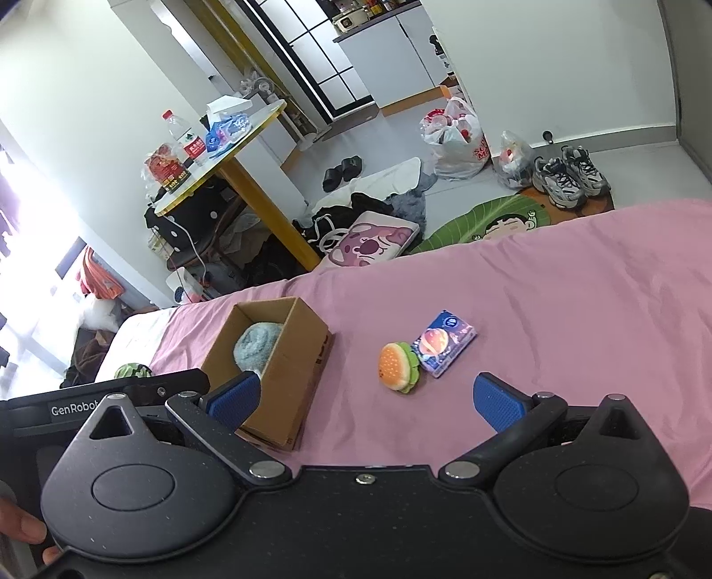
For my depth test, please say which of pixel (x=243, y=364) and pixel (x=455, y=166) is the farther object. Pixel (x=455, y=166).
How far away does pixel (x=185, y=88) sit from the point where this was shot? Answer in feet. 4.1 feet.
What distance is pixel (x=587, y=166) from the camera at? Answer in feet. 3.0 feet.
